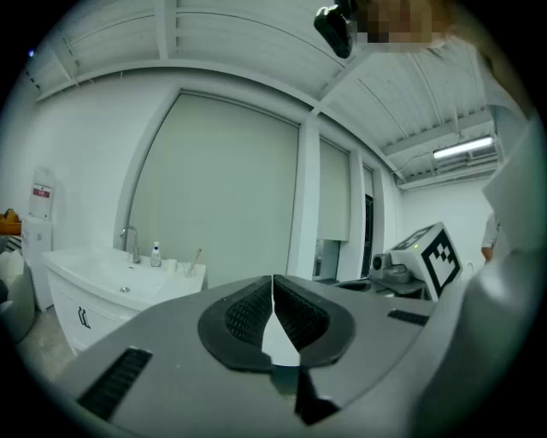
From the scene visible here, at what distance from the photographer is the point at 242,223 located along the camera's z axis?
3.620ft

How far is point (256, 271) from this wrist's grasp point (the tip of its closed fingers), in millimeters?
1113

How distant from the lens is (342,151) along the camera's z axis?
1746mm

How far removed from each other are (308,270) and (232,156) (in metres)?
1.295

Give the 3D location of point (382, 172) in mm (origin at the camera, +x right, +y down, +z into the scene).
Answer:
(2079, -847, 1956)

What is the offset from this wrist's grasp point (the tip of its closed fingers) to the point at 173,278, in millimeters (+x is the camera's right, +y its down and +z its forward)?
(-602, 313, 497)

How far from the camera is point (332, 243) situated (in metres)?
1.702

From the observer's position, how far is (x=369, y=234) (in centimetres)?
198.6

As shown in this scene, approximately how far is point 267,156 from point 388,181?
2.506m

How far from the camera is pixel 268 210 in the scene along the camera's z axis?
120.9 cm

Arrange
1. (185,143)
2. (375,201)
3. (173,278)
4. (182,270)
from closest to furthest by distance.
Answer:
(173,278) < (182,270) < (185,143) < (375,201)

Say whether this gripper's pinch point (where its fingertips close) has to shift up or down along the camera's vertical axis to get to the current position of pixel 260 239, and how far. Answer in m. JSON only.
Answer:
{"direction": "down", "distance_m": 0.150}

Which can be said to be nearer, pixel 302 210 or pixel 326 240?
pixel 302 210

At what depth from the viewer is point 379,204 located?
1897mm

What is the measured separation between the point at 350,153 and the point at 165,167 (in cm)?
240.1

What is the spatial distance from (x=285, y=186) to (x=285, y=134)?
2.174 ft

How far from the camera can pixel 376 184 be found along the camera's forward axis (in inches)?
77.98

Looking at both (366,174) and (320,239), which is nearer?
(320,239)

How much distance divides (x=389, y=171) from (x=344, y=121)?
1709 mm

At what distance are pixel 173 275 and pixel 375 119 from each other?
2.822 metres

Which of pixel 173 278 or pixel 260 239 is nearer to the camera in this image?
pixel 173 278

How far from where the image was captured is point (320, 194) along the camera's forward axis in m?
1.484

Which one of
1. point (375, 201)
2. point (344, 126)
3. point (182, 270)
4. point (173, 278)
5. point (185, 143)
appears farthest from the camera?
point (375, 201)

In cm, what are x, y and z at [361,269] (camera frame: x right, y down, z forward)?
(117.6, 70.4, 146.7)

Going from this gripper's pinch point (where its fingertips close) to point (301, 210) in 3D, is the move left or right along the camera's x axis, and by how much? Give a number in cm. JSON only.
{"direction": "right", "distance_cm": 25.6}

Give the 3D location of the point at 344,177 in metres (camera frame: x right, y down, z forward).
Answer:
(1.049, -0.577, 1.711)

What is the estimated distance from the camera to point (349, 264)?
5.095 feet
